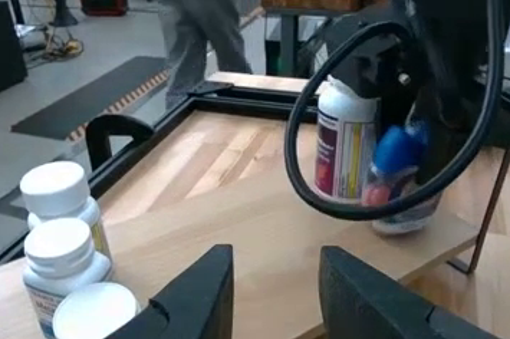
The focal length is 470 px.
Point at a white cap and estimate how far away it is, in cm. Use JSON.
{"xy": [99, 306], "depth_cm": 26.0}
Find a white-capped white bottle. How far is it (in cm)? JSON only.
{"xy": [68, 265], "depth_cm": 27.7}
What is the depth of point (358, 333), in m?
0.08
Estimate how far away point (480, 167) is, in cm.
58.0
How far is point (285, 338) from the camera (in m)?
0.32
